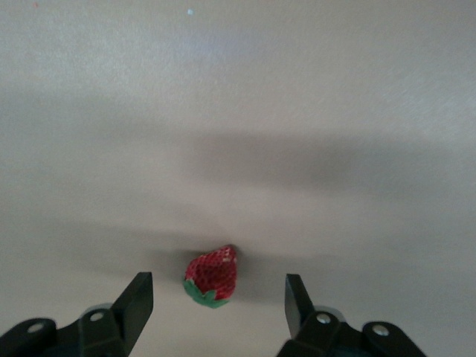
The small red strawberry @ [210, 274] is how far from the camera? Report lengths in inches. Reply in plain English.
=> The range from the camera to the small red strawberry @ [210, 274] is 6.5 in.
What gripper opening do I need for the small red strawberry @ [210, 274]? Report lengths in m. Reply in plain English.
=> The small red strawberry @ [210, 274] is approximately 0.031 m in width.
